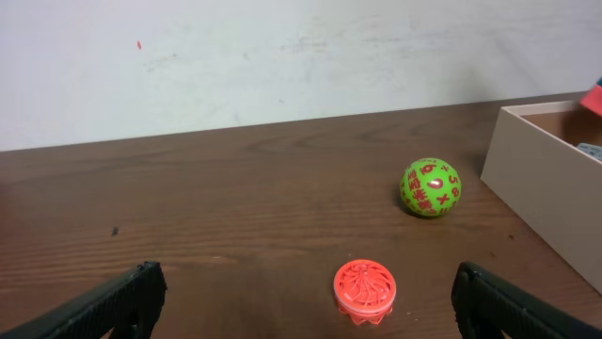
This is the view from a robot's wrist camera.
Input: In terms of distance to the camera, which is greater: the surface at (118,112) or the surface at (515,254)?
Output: surface at (118,112)
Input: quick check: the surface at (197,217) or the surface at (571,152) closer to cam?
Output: surface at (571,152)
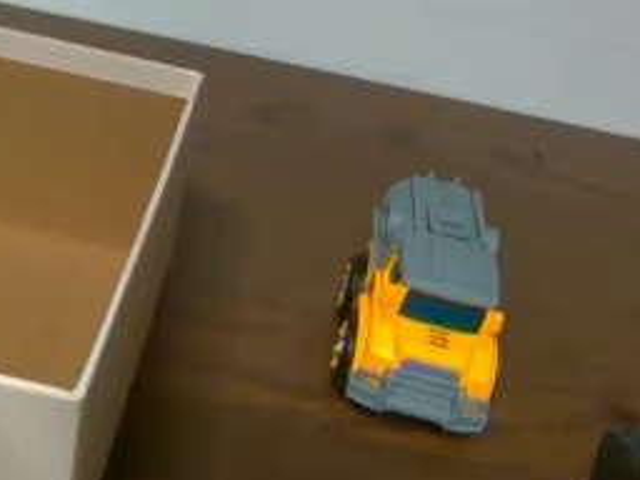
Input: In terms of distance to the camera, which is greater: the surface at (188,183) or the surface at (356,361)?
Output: surface at (188,183)
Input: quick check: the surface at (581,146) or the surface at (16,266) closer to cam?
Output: surface at (16,266)
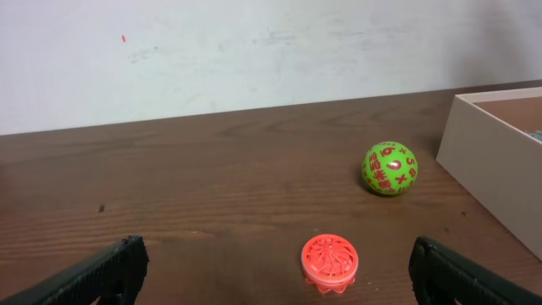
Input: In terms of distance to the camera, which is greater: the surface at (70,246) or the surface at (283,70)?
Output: surface at (283,70)
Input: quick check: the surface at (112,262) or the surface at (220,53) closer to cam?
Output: surface at (112,262)
